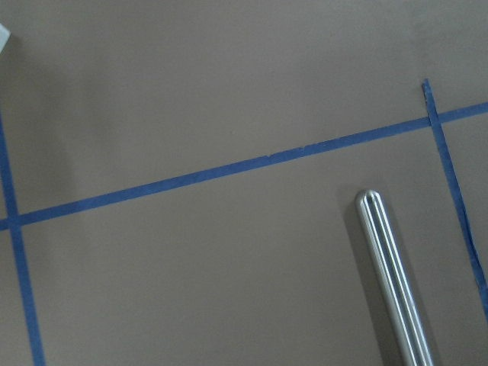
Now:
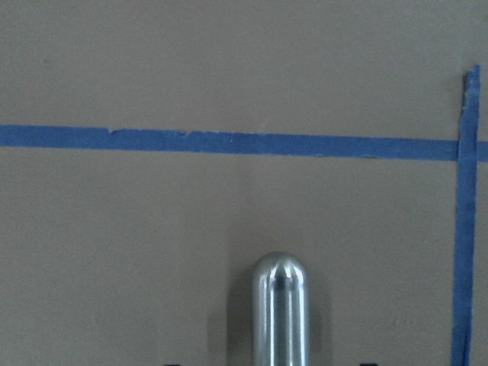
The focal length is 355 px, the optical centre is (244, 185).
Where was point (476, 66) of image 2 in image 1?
[426, 79]
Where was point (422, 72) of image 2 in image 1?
[402, 89]
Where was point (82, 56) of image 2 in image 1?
[247, 125]
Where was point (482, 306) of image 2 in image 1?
[465, 191]
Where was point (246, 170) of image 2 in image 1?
[335, 157]
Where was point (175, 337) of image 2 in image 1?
[325, 245]
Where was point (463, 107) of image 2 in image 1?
[426, 100]
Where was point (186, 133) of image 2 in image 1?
[303, 147]
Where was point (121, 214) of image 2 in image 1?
[284, 193]
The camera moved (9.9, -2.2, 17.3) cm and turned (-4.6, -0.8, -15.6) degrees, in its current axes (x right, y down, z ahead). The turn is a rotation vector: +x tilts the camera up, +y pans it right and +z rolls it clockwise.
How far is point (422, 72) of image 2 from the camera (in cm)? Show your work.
Match in image 1: (402, 89)
Lens distortion: small
Corrected for the turn = (402, 89) rotated by (4.6, 0.8, 15.6) degrees = (436, 106)
Parallax in y = 106 - 72 = 34 px
Pixels from centre = 106 - 185 = -79 px
Depth = (focal length * move down - pixels from centre * move ahead) / parallax = (355 * (-2.2) - (-79) * 17.3) / 34 = (-781 - (-1366.7)) / 34 = 585.7 / 34 = 17.2 cm
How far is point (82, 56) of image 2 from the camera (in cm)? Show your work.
Match in image 1: (247, 125)
Lens distortion: small
Corrected for the turn = (247, 125) rotated by (4.6, 0.8, 15.6) degrees = (272, 99)
Parallax in x = 272 - 82 = 190 px
Pixels from centre = 272 - 244 = 28 px
Depth = (focal length * move right - pixels from centre * move ahead) / parallax = (355 * 9.9 - 28 * 17.3) / 190 = (3514.5 - 484.4) / 190 = 3030.1 / 190 = 15.9 cm
